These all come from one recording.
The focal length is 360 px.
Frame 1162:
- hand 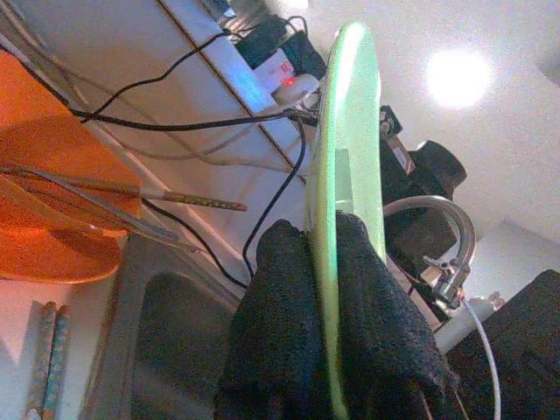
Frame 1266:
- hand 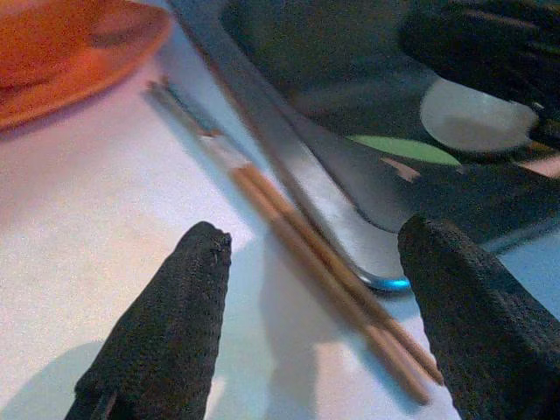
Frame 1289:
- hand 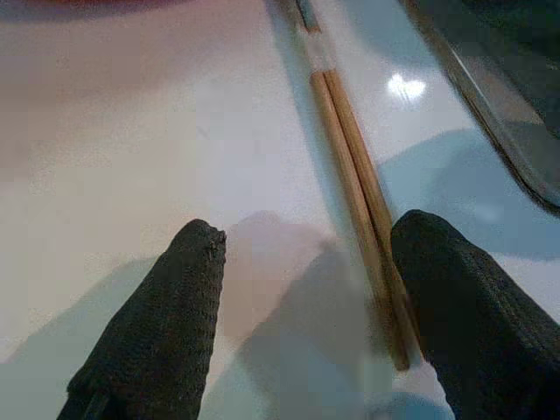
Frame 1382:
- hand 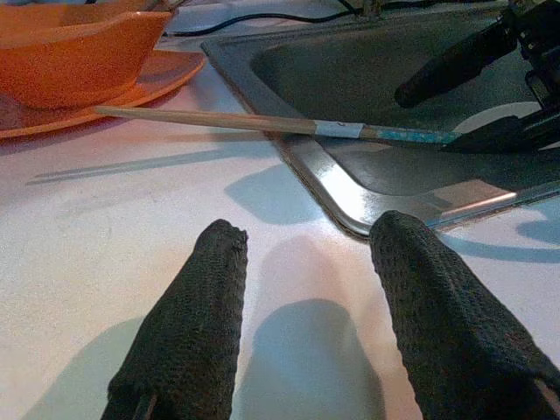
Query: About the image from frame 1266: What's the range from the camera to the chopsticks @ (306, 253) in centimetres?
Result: 14.8 cm
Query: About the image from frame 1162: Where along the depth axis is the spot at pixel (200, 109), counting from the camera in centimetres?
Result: 46.6 cm
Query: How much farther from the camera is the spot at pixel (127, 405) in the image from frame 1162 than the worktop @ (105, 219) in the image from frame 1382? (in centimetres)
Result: 7.2 cm
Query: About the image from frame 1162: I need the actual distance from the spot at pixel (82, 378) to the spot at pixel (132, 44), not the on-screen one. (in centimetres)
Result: 37.0 cm
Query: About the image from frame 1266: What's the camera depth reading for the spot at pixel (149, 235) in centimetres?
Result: 15.5 cm
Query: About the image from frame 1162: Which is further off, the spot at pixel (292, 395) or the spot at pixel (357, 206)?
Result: The spot at pixel (357, 206)
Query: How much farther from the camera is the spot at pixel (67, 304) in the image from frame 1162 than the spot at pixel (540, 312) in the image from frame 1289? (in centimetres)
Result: 19.1 cm
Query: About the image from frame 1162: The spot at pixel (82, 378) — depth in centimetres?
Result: 21.8 cm
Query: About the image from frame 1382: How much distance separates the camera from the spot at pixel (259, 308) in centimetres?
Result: 12.0 cm
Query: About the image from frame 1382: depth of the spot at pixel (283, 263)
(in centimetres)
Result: 13.6 cm
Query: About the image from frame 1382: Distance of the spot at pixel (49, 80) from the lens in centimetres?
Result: 23.5 cm
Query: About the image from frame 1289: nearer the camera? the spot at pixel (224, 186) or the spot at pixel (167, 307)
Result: The spot at pixel (167, 307)
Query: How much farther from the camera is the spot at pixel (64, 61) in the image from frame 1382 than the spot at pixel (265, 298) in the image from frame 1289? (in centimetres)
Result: 11.0 cm
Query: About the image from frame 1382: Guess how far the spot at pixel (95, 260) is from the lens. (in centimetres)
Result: 14.1 cm
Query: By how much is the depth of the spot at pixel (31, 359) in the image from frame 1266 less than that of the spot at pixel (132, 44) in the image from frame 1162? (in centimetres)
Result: 30.1 cm
